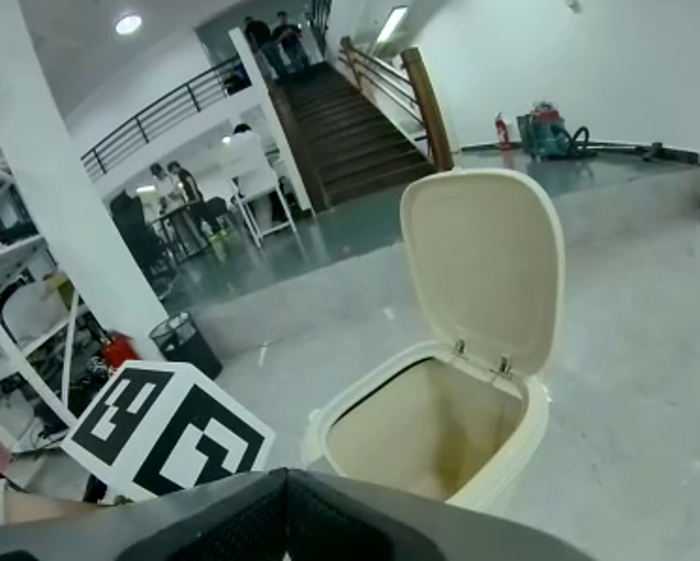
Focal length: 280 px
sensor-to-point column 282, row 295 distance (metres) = 1.28
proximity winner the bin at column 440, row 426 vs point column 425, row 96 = bin at column 440, row 426
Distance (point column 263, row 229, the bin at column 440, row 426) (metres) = 2.48
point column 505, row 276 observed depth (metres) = 0.28
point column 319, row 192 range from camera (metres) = 2.91
